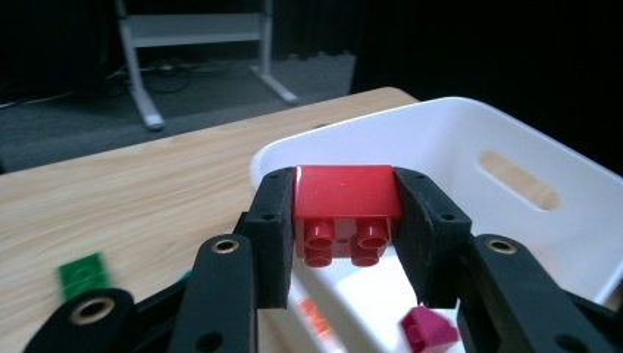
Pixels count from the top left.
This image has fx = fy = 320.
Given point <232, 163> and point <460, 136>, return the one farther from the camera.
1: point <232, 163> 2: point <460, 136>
1
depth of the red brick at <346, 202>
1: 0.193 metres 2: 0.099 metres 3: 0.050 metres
2
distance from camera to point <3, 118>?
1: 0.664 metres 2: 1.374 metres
2
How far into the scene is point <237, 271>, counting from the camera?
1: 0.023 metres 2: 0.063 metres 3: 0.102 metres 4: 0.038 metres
2
